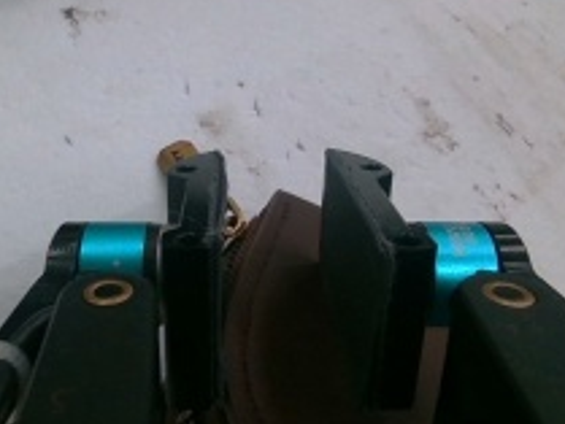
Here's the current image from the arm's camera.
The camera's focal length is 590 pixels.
Can you tell me which is farther away, point <563, 163> or point <260, 214>?
point <563, 163>
the camera and point <404, 401> less than 5.4cm apart?
no
Is point <139, 44> farther from the camera than point <290, 414>, or is it the other way around?
point <139, 44>
distance camera point <512, 279>
I need it in centimeters. Just the number.
8.0
